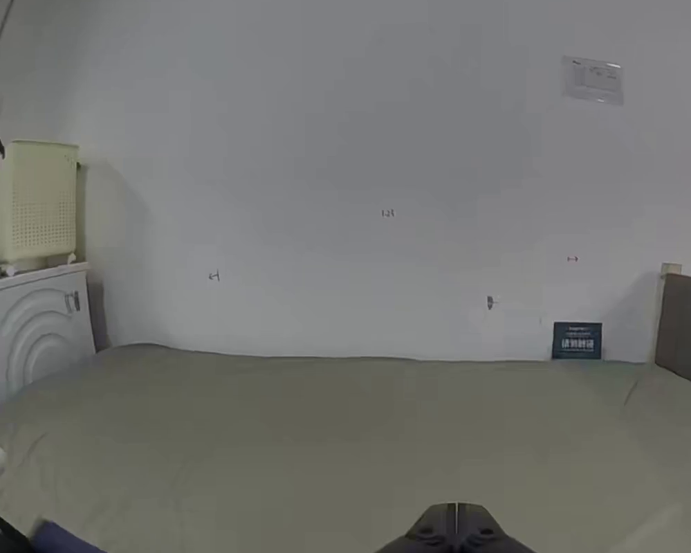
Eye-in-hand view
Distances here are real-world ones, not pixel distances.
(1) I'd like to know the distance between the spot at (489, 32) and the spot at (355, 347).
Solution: About 1.17 m apart.
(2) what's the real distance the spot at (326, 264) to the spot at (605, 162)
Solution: ~0.99 m
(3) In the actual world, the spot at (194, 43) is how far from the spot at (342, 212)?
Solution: Best guess: 0.99 m.
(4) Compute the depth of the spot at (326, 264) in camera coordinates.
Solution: The spot at (326, 264) sits about 1.32 m away.
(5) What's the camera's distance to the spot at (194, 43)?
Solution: Close to 1.41 m.
